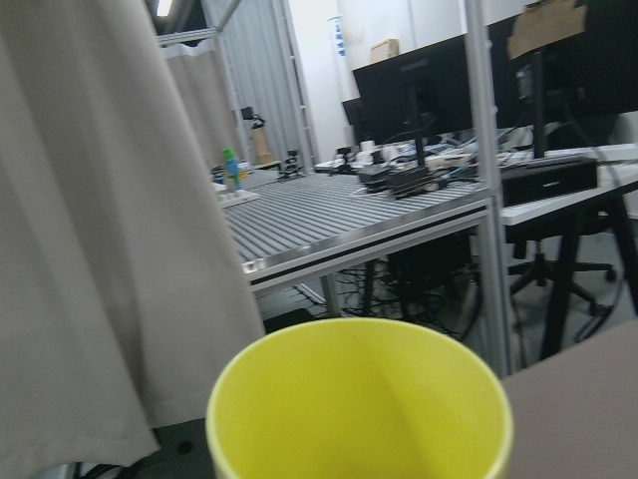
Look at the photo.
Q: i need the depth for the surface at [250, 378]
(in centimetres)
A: About 13.6 cm
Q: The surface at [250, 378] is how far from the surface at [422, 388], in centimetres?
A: About 5.2 cm
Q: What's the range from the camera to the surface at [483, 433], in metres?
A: About 0.124 m
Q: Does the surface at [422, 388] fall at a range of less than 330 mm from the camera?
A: Yes
